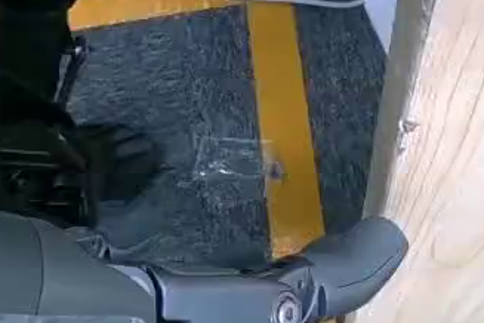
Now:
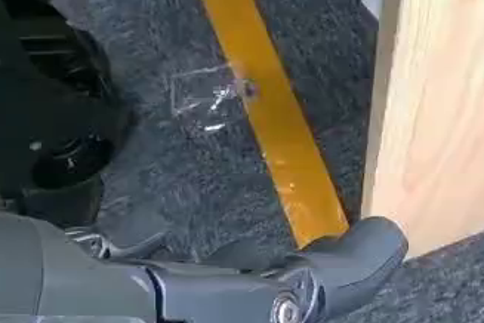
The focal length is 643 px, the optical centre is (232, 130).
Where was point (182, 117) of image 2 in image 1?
[202, 182]
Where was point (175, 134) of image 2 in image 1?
[190, 197]
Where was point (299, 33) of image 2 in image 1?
[340, 125]
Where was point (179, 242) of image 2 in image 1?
hidden
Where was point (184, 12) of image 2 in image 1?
[231, 74]
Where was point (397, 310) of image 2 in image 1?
out of view
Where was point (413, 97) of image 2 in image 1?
[388, 314]
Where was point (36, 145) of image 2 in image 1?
out of view
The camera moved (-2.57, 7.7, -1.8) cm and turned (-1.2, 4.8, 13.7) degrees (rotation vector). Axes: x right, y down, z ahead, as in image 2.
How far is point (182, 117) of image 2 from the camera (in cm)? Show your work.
Match in image 1: (202, 182)
Lens distortion: small
Corrected for the turn = (202, 182) rotated by (1.2, -4.8, -13.7) degrees = (160, 181)
Parallax in y = 181 - 117 = 64 px
Pixels from centre = 181 - 130 = 51 px
Depth = (focal length * move down - pixels from centre * move ahead) / parallax = (643 * 7.7 - 51 * (-1.8)) / 64 = (4951.1 - (-91.8)) / 64 = 5042.9 / 64 = 78.8 cm
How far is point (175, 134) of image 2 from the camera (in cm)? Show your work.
Match in image 1: (190, 197)
Lens distortion: small
Corrected for the turn = (190, 197) rotated by (1.2, -4.8, -13.7) degrees = (152, 199)
Parallax in y = 199 - 134 = 65 px
Pixels from centre = 199 - 130 = 69 px
Depth = (focal length * move down - pixels from centre * move ahead) / parallax = (643 * 7.7 - 69 * (-1.8)) / 65 = (4951.1 - (-124.2)) / 65 = 5075.3 / 65 = 78.1 cm
